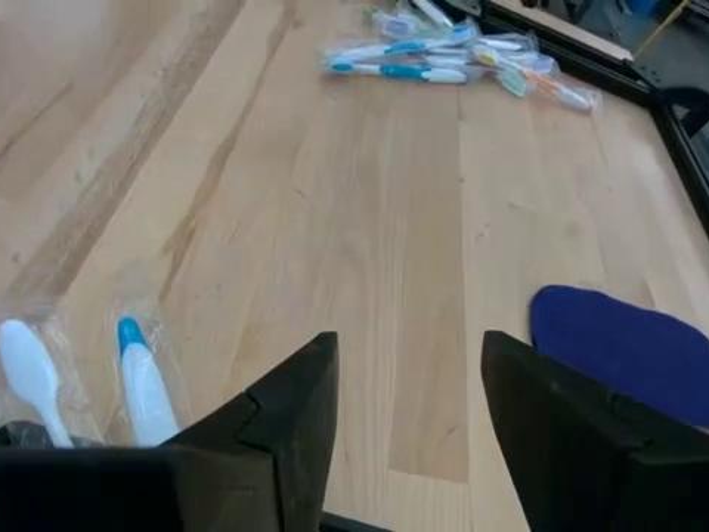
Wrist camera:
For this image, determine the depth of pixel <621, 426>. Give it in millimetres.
62 millimetres
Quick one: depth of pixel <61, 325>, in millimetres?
240 millimetres
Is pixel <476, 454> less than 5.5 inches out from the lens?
no
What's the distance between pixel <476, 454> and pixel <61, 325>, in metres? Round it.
0.23 metres
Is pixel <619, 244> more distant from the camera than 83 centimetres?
no
